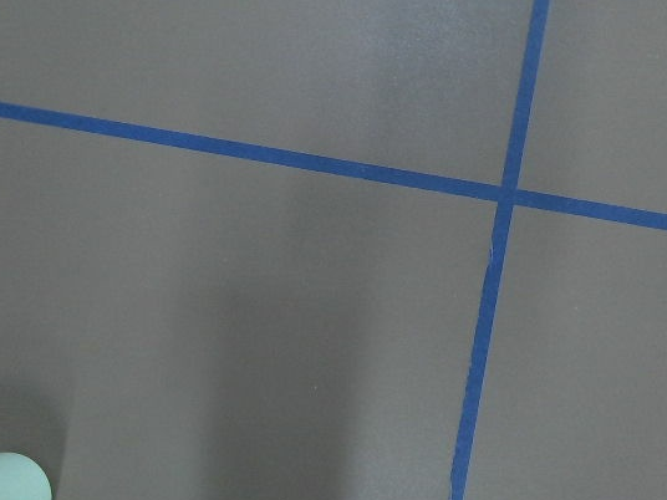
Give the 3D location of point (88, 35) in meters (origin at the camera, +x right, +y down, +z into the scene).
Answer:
(-0.163, -0.143, 0.391)

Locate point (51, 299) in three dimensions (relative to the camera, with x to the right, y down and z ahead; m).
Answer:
(-0.183, 0.032, 0.381)

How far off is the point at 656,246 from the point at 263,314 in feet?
0.82

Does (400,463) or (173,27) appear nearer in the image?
(400,463)

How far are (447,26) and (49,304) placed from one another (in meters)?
0.31

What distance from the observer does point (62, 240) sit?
1.258ft

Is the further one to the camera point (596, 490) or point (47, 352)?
point (47, 352)

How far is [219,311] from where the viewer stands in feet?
1.22

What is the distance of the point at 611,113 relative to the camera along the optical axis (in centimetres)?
35.5

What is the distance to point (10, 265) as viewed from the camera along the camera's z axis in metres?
0.39

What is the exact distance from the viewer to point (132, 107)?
0.39 m

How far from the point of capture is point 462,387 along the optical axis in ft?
1.16

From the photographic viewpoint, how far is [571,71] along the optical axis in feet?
1.18

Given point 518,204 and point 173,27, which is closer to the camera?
point 518,204

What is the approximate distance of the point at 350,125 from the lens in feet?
1.21

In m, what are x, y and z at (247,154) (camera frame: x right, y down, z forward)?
(-0.056, -0.062, 0.376)

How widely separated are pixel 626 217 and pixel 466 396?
0.15 metres

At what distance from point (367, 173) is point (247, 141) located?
8.1cm

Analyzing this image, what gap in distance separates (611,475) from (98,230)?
0.36m

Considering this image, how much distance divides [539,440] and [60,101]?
0.38 metres

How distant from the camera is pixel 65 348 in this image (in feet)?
1.24
